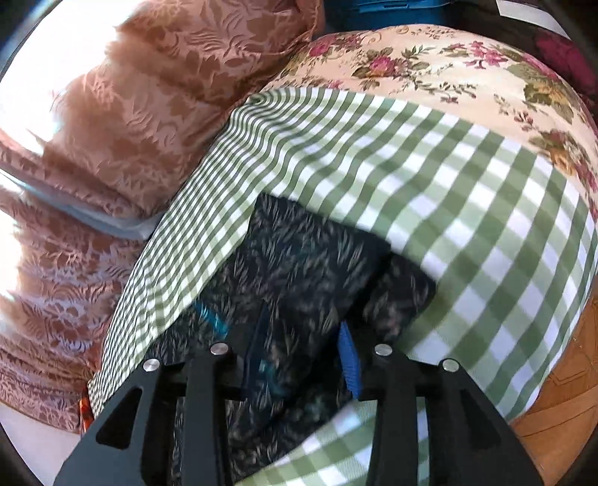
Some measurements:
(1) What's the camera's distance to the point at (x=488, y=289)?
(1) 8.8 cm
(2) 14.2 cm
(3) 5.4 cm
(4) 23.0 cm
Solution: (1) 8.8 cm
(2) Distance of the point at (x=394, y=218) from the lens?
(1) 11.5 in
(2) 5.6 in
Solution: (2) 5.6 in
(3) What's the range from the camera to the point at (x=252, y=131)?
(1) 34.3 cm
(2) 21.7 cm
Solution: (1) 34.3 cm
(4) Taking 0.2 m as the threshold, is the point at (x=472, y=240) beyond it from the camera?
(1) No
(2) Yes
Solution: (1) No
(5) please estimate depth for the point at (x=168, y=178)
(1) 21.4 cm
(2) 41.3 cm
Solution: (2) 41.3 cm
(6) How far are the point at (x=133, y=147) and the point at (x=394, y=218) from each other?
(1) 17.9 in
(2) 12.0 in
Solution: (1) 17.9 in
